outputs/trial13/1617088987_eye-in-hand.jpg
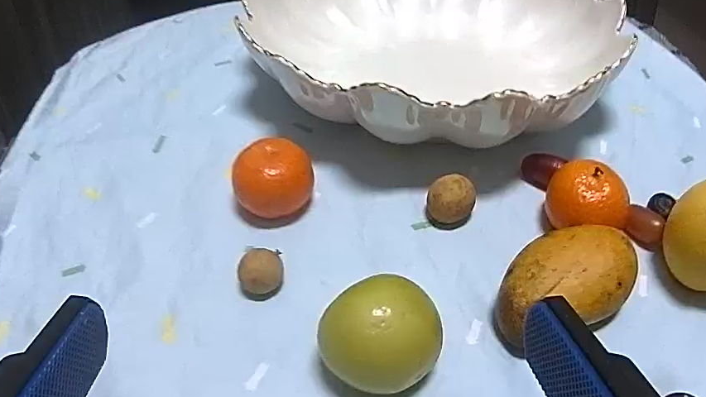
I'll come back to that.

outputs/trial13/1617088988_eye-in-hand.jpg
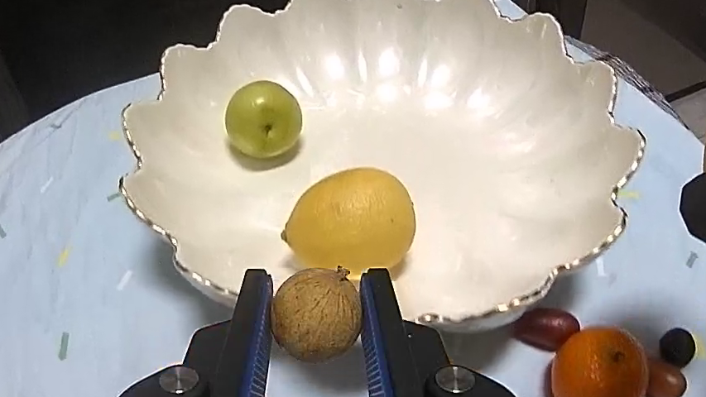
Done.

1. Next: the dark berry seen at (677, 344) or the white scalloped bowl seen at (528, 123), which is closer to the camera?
The dark berry
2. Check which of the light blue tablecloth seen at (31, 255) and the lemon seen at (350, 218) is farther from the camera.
The light blue tablecloth
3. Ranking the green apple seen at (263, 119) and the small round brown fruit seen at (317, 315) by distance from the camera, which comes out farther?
The green apple
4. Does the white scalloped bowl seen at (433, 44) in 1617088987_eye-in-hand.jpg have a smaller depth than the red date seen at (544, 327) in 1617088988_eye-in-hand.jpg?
No
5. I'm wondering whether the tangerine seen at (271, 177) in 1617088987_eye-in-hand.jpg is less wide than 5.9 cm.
Yes
